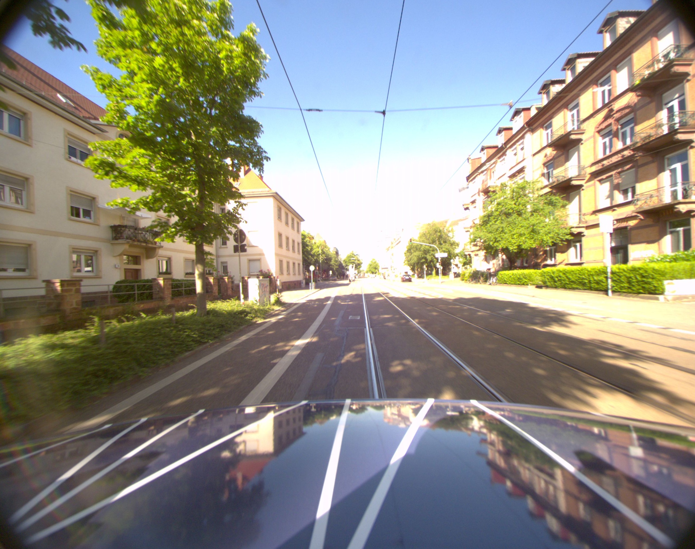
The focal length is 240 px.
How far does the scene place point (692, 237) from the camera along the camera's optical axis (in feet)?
41.6

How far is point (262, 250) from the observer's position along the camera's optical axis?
82.5 ft

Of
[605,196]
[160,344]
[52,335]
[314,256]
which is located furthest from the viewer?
[314,256]

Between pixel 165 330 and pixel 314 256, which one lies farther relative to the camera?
pixel 314 256

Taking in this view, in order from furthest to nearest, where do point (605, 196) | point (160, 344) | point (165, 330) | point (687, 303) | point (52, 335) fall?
point (605, 196) → point (687, 303) → point (52, 335) → point (165, 330) → point (160, 344)

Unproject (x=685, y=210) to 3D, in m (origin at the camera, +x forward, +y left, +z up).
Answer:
(12.43, -17.14, 3.41)

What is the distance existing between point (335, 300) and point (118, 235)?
45.1 ft

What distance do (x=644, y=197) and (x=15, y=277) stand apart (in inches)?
1295

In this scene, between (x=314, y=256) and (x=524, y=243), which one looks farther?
(x=314, y=256)

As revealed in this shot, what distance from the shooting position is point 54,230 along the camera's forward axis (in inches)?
465

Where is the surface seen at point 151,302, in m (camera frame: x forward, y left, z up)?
(10.67, 8.61, -1.09)

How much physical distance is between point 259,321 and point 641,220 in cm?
2163

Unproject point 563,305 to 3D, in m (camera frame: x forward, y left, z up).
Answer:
(11.46, -10.08, -1.31)

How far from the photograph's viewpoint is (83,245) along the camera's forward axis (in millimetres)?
13050

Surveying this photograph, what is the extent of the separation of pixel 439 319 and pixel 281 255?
70.2 ft

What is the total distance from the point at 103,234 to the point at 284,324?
44.5ft

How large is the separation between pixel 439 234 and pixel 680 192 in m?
39.5

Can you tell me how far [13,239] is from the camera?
10406mm

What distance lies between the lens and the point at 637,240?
50.0ft

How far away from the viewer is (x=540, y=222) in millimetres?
18376

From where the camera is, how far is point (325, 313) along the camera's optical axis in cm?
1098

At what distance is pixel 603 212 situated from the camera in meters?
17.2

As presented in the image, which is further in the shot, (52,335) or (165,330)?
(52,335)
